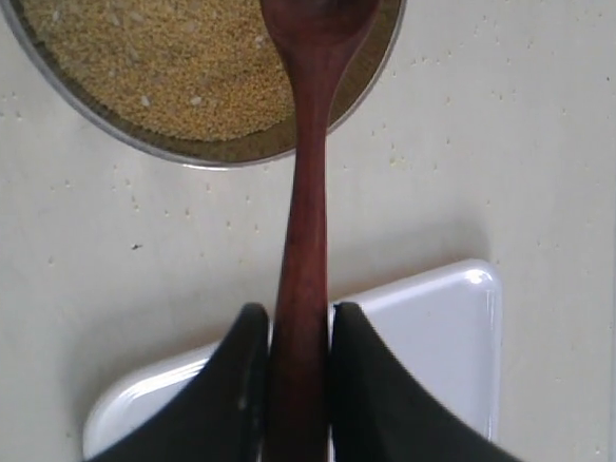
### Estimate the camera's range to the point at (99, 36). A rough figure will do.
Its depth is about 0.16 m.

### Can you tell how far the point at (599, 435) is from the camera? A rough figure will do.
The point at (599, 435) sits about 0.49 m away.

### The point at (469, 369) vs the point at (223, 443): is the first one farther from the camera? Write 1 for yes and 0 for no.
1

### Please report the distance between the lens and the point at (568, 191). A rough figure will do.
0.38 m or so.

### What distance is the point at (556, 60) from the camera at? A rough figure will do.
Approximately 0.33 m.

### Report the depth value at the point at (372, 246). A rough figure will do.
Approximately 0.30 m.

